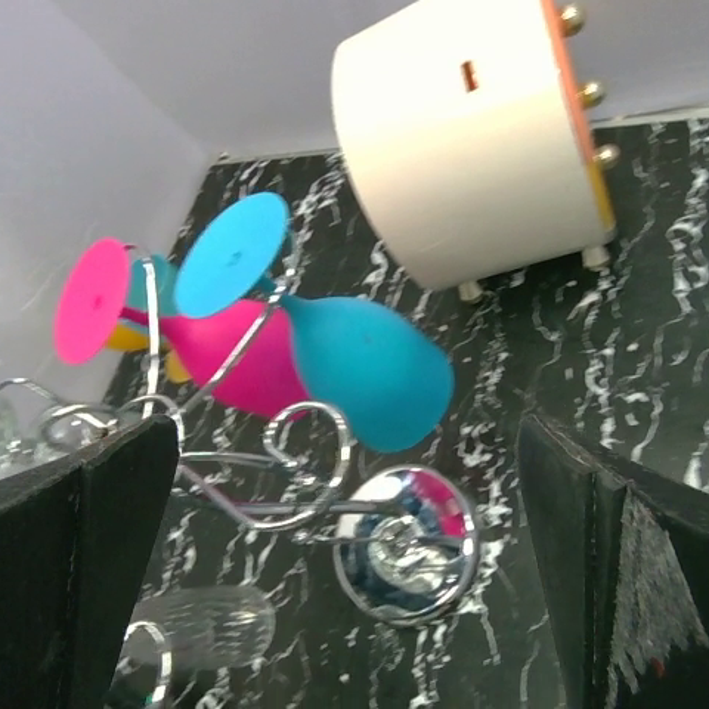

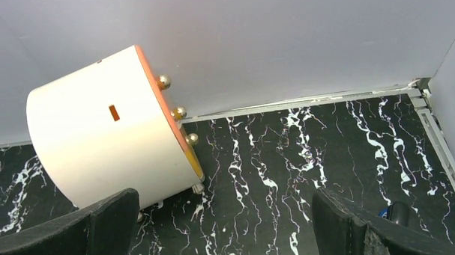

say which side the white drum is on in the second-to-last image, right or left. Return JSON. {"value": "right"}
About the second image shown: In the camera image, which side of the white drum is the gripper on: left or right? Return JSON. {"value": "right"}
